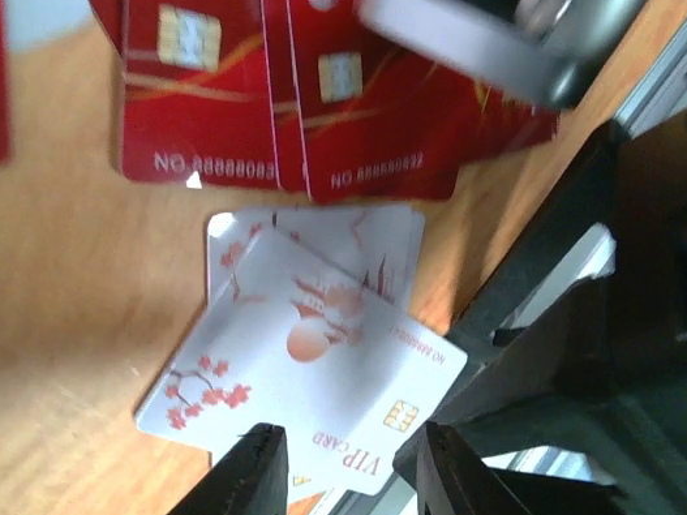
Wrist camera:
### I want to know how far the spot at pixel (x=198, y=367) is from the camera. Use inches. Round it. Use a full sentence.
Relative to the camera, the spot at pixel (x=198, y=367) sits at a depth of 5 inches.

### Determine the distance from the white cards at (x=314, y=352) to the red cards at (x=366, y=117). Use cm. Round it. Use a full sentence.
The actual distance between the white cards at (x=314, y=352) and the red cards at (x=366, y=117) is close to 6 centimeters.

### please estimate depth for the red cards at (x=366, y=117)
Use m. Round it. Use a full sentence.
The z-distance from the camera to the red cards at (x=366, y=117) is 0.12 meters.

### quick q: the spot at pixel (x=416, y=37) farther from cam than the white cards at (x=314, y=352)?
no

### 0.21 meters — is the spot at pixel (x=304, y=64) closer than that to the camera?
yes

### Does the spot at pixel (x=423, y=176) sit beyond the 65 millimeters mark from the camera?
yes

